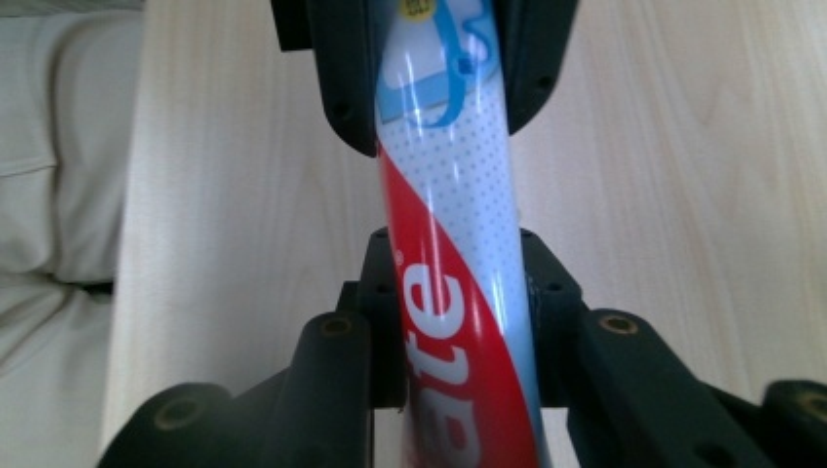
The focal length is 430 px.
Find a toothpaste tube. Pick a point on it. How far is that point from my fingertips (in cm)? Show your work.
Where the fingertips would meet: pixel (446, 258), depth ≈ 11.2 cm
Toothpaste tube: pixel (472, 414), depth ≈ 5.2 cm
Ahead = object depth - fingertip depth = 5.2 - 11.2 = -6.0 cm
Right of the fingertips ≈ -0.1 cm
Down from the fingertips ≈ 1.6 cm
Total distance = √(ahead² + right² + down²) = √((-6.0)² + (-0.1)² + 1.6²) = 6.2 cm
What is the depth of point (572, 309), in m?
0.07
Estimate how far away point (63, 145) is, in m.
0.24
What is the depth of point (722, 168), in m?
0.17
